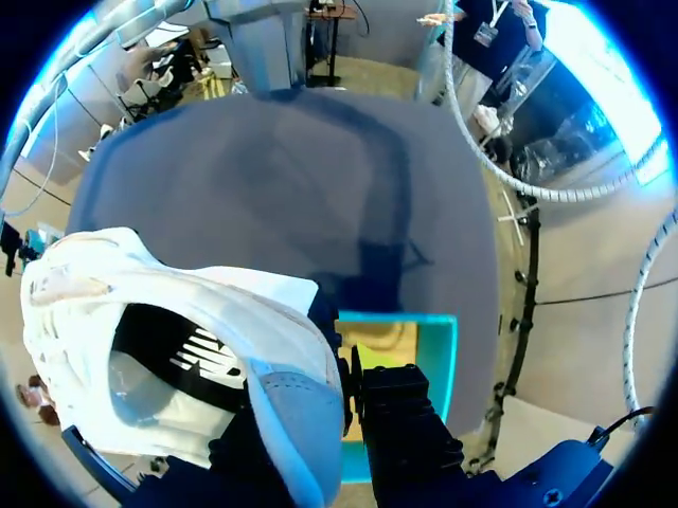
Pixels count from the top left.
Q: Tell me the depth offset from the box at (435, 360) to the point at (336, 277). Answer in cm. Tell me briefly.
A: It's 11.0 centimeters deeper.
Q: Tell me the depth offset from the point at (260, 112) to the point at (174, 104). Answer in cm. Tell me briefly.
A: It's 93.6 centimeters deeper.
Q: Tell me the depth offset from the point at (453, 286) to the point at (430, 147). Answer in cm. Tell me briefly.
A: It's 7.7 centimeters deeper.
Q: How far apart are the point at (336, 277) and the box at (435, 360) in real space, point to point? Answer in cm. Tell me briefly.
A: Close to 24.6 centimeters.
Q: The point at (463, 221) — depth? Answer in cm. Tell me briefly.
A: Roughly 48.8 centimeters.
